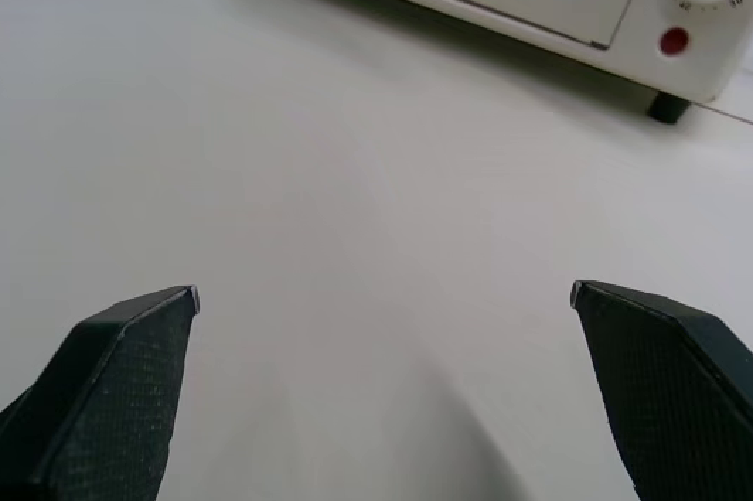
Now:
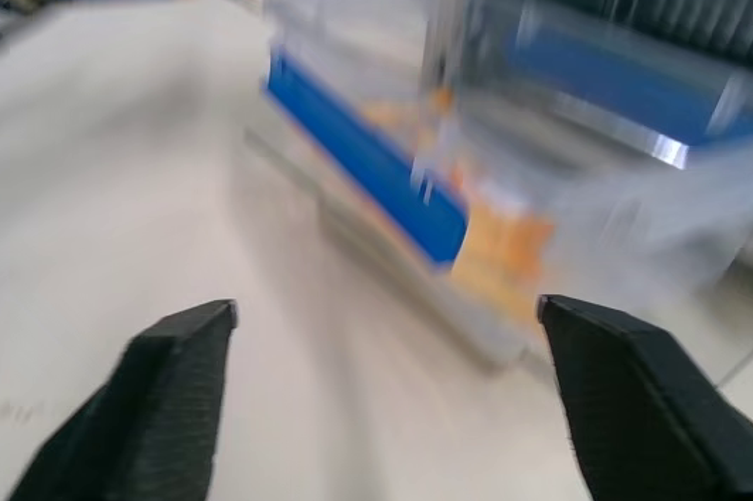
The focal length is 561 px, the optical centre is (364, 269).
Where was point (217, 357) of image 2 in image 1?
on the gripper
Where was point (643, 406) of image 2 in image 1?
on the gripper
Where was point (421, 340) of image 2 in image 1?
[259, 118]
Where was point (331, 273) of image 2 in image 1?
[158, 79]
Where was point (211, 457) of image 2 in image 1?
on the gripper
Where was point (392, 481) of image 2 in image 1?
[251, 198]
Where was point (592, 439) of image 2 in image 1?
on the gripper
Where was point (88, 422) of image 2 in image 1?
on the gripper
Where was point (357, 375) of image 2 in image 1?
[200, 140]
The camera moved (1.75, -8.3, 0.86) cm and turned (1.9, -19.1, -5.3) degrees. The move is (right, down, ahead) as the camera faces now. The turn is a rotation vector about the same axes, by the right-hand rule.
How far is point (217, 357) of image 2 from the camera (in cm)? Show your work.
Match in image 1: it moves with the camera, so can't triangulate
Estimated depth ≈ 8.9 cm
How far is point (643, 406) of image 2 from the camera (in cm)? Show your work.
Match in image 1: it moves with the camera, so can't triangulate
Estimated depth ≈ 6.6 cm
